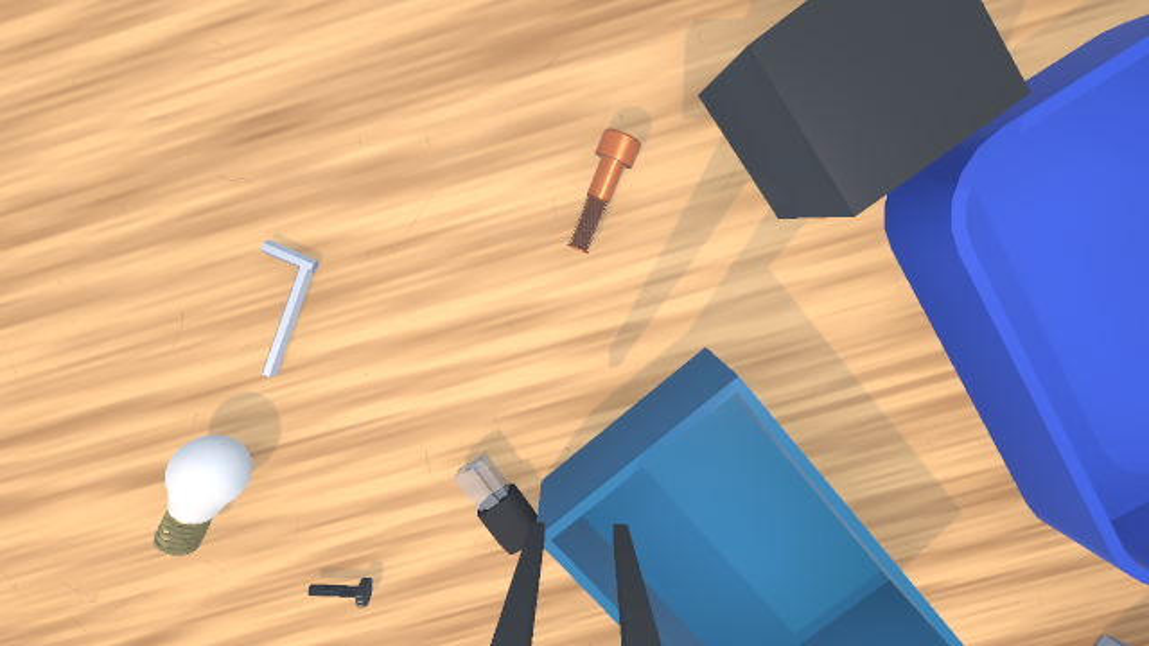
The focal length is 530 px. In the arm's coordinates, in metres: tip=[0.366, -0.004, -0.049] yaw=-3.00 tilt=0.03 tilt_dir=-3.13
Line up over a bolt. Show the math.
Bolt: pixel (604, 183)
Where the gripper would land: (578, 508)
Offset right in the image ≈ 0.007 m
Offset up in the image ≈ 0.093 m
Image right, in the arm's axes = (cos(yaw), sin(yaw)) = (cos(-3.00), sin(-3.00)) = (-0.990, -0.141)
Image up, in the arm's axes = (-sin(yaw), cos(yaw)) = (0.141, -0.990)
Move = offset right * image right + offset up * image up = 0.007 * (-0.990, -0.141) + 0.093 * (0.141, -0.990) = (0.006, -0.093) m
Goal = tip + move = (0.366, -0.004) + (0.006, -0.093) = (0.372, -0.097) m
Length of the move = sqrt(0.006^2 + (-0.093)^2) = 0.093 m
Already lined up (within 0.02 m)? 0.093 >= 0.02, so no
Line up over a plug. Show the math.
Plug: pixel (498, 503)
Where the gripper would land: (578, 508)
Offset right in the image ≈ -0.026 m
Offset up in the image ≈ -0.011 m
Image right, in the arm's axes = (cos(yaw), sin(yaw)) = (cos(-3.00), sin(-3.00)) = (-0.990, -0.141)
Image up, in the arm's axes = (-sin(yaw), cos(yaw)) = (0.141, -0.990)
Move = offset right * image right + offset up * image up = -0.026 * (-0.990, -0.141) + (-0.011) * (0.141, -0.990) = (0.024, 0.015) m
Goal = tip + move = (0.366, -0.004) + (0.024, 0.015) = (0.390, 0.011) m
Length of the move = sqrt(0.024^2 + 0.015^2) = 0.028 m
Already lined up (within 0.02 m)? 0.028 >= 0.02, so no
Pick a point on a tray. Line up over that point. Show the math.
Tray: pixel (727, 526)
Where the gripper would land: (578, 508)
Offset right in the image ≈ 0.055 m
Offset up in the image ≈ -0.026 m
Image right, in the arm's axes = (cos(yaw), sin(yaw)) = (cos(-3.00), sin(-3.00)) = (-0.990, -0.141)
Image up, in the arm's axes = (-sin(yaw), cos(yaw)) = (0.141, -0.990)
Move = offset right * image right + offset up * image up = 0.055 * (-0.990, -0.141) + (-0.026) * (0.141, -0.990) = (-0.058, 0.018) m
Goal = tip + move = (0.366, -0.004) + (-0.058, 0.018) = (0.308, 0.014) m
Length of the move = sqrt((-0.058)^2 + 0.018^2) = 0.061 m
Already lined up (within 0.02 m)? 0.061 >= 0.02, so no
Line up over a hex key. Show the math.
Hex key: pixel (291, 304)
Where the gripper would land: (578, 508)
Offset right in the image ≈ -0.093 m
Offset up in the image ≈ 0.054 m
Image right, in the arm's axes = (cos(yaw), sin(yaw)) = (cos(-3.00), sin(-3.00)) = (-0.990, -0.141)
Image up, in the arm's axes = (-sin(yaw), cos(yaw)) = (0.141, -0.990)
Move = offset right * image right + offset up * image up = -0.093 * (-0.990, -0.141) + 0.054 * (0.141, -0.990) = (0.100, -0.040) m
Goal = tip + move = (0.366, -0.004) + (0.100, -0.040) = (0.466, -0.044) m
Length of the move = sqrt(0.100^2 + (-0.040)^2) = 0.108 m
Already lined up (within 0.02 m)? 0.108 >= 0.02, so no
